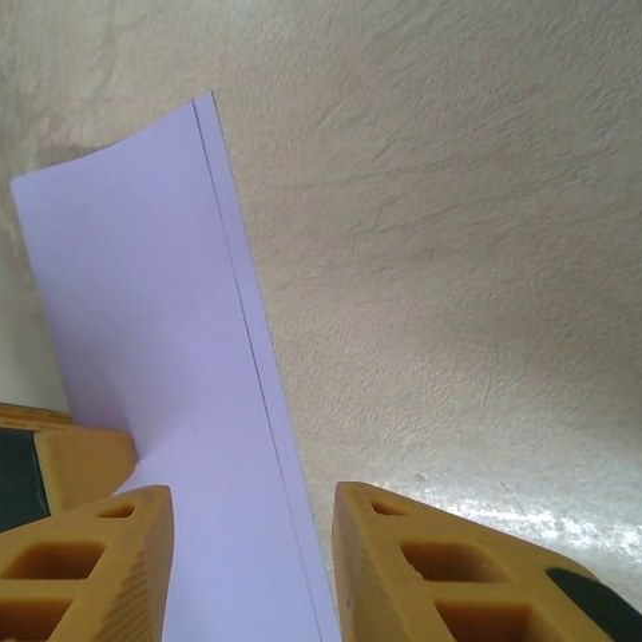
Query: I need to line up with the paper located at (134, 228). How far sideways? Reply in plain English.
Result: Roughly 0.042 m left for the paper located at (134, 228).
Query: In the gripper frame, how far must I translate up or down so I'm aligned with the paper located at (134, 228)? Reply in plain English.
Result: Just 0.019 m up.
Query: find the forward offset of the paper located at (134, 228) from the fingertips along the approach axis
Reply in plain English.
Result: The paper located at (134, 228) is 0.106 m ahead.
